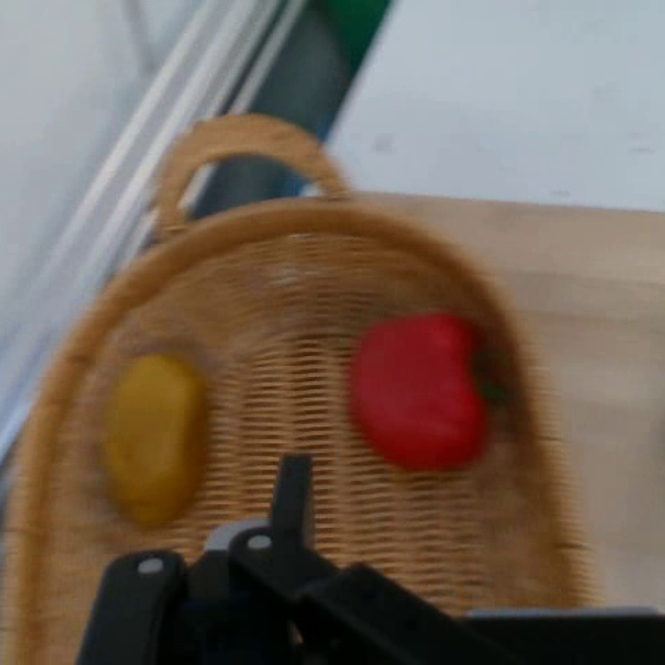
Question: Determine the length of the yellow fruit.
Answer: 3.4 inches.

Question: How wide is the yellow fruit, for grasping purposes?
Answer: 2.0 inches.

